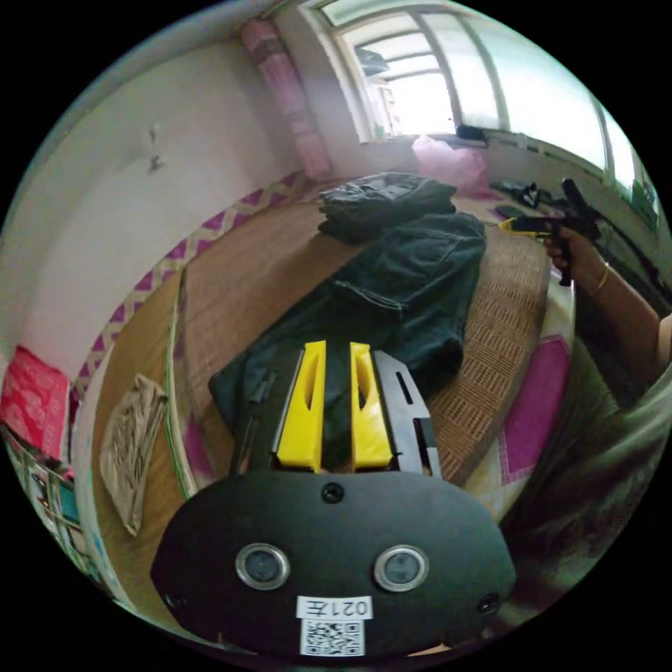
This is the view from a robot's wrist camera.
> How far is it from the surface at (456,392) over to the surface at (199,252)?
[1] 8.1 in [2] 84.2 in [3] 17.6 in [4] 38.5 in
2
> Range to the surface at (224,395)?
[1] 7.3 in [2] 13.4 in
2
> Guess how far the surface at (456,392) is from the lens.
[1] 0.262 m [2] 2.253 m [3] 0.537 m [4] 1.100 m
1
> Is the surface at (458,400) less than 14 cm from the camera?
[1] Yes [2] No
2
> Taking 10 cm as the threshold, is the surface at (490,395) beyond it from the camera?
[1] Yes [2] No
1
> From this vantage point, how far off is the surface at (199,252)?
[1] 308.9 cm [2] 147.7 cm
2
